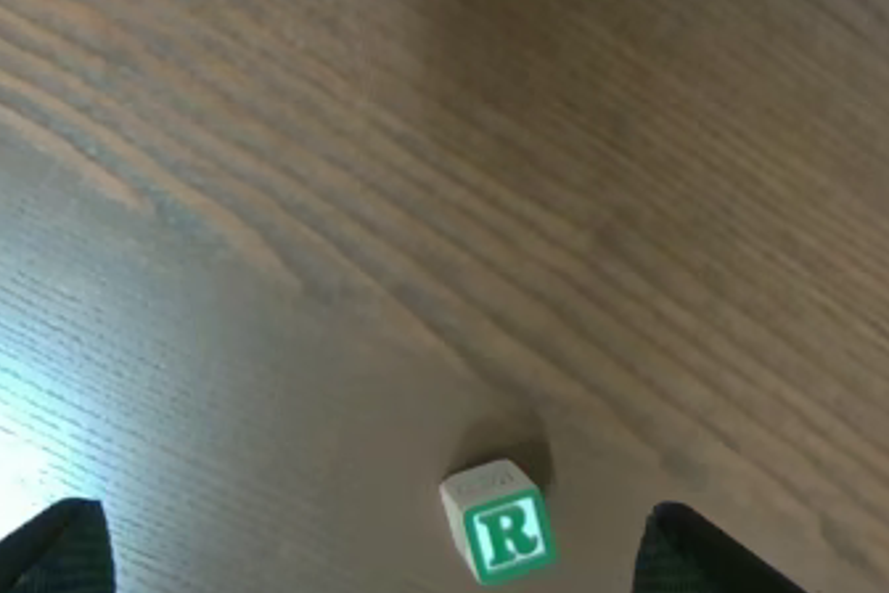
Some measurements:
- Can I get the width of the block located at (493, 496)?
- 3.4 centimetres
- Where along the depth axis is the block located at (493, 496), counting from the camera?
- 30.5 centimetres
